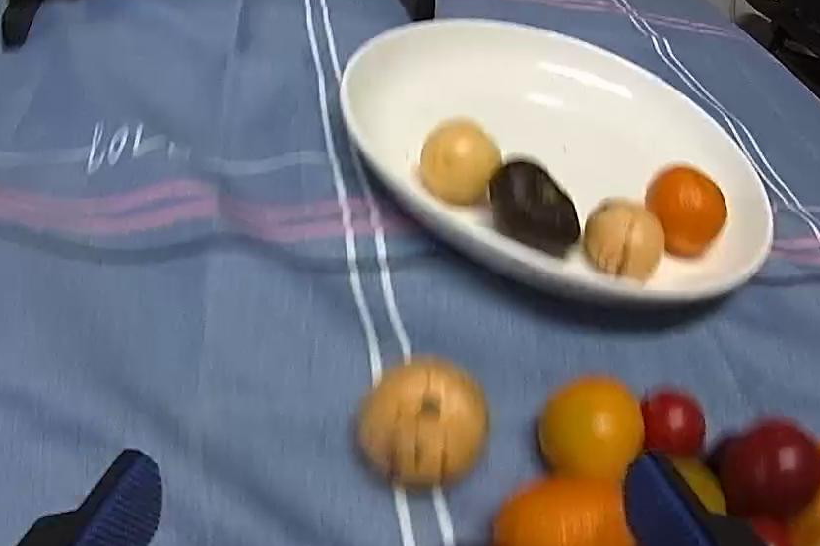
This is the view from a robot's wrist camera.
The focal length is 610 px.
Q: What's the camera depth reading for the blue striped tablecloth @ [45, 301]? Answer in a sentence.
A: The camera depth at the blue striped tablecloth is 22.0 cm.
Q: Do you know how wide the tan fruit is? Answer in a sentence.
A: To grasp the tan fruit, the gripper must open about 4.1 cm.
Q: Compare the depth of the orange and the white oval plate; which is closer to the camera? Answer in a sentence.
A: The nearer to the camera, of the orange and the white oval plate, is the orange.
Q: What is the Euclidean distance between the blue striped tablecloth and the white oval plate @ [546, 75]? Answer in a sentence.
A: The distance of the blue striped tablecloth from the white oval plate is about 34.0 cm.
